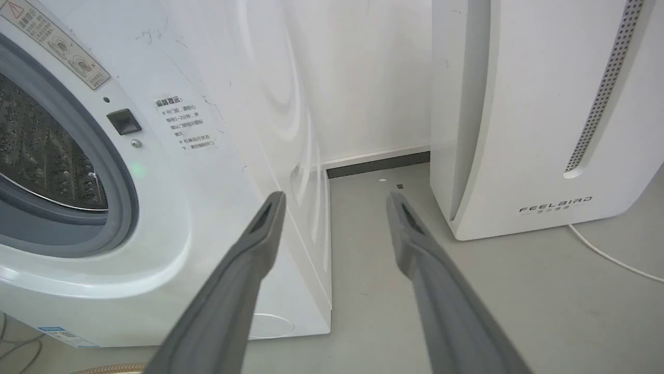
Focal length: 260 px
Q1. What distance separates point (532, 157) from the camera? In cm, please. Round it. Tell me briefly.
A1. The z-distance from the camera to point (532, 157) is 42 centimeters.

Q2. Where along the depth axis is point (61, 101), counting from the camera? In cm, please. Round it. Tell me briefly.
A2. In camera coordinates, point (61, 101) has a depth of 21 centimeters.

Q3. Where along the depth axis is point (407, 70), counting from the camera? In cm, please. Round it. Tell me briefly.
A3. The depth of point (407, 70) is 69 centimeters.

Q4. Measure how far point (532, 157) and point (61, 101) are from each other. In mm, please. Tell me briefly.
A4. distance from point (532, 157) to point (61, 101) is roughly 614 millimeters

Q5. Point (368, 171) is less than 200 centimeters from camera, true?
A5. Yes.

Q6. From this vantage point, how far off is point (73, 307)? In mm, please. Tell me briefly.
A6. The z-distance from the camera to point (73, 307) is 419 millimeters.

